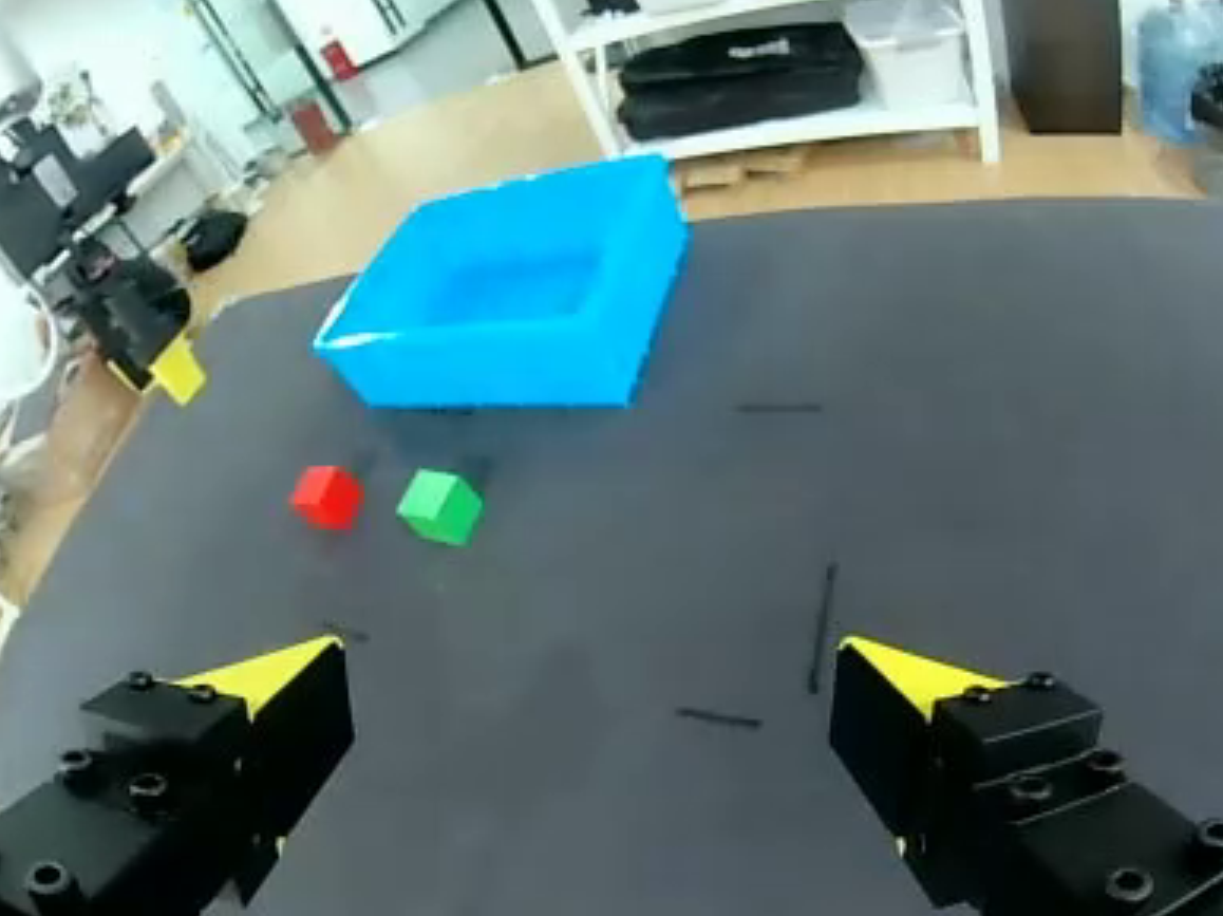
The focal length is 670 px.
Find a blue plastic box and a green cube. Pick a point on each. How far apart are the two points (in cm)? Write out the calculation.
Blue plastic box: pixel (518, 290), depth ≈ 51.4 cm
Green cube: pixel (441, 505), depth ≈ 35.5 cm
Gap in the image plane ≈ 14.8 cm
Depth gap = 51.4 - 35.5 = 15.9 cm
Straight-line distance = √(gap in the image plane² + depth gap²) = √(14.8² + 15.9²) = 21.7 cm
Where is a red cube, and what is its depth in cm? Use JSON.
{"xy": [327, 489], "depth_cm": 40.4}
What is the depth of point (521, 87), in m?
3.209
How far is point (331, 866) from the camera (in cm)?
25.9
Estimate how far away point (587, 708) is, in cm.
27.8
